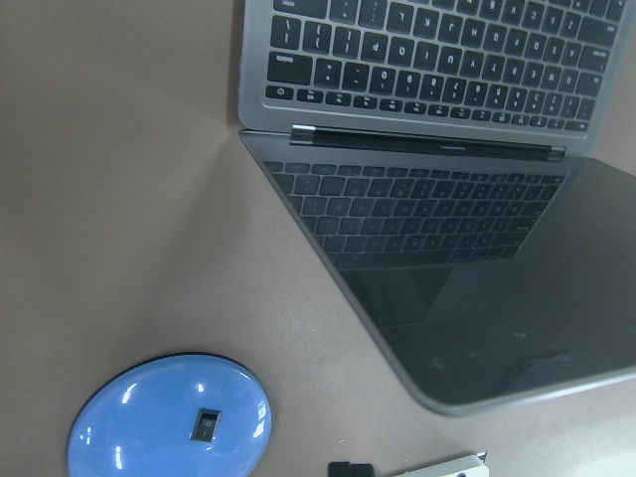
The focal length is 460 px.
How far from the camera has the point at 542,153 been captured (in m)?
0.36

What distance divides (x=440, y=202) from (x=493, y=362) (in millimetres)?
115

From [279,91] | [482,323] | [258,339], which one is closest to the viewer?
[482,323]

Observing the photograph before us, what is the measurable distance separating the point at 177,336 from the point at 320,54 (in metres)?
0.20

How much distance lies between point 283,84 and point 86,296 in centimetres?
17.1

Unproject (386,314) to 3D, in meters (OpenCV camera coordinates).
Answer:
(0.020, 0.022, 0.138)

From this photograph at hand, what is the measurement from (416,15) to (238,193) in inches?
6.10

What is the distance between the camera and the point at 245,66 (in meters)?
0.26

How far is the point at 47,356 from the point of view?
0.28m

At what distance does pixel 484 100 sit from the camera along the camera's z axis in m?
0.33

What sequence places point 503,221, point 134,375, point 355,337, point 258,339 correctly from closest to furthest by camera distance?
point 503,221, point 134,375, point 258,339, point 355,337

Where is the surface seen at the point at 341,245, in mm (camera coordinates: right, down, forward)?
(8, 2, 171)

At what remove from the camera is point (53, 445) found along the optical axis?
0.991 feet

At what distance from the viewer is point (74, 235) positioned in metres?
0.26

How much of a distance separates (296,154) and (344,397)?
0.23m

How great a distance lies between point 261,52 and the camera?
0.26m

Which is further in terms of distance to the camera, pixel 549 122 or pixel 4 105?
pixel 549 122

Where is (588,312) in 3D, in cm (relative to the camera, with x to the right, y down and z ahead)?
(9.1, 2.4, 15.6)

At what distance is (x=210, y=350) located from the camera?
323 millimetres

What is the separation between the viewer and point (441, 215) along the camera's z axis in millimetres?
212

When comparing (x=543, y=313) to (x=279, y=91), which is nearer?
(x=543, y=313)

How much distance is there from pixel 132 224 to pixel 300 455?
248mm
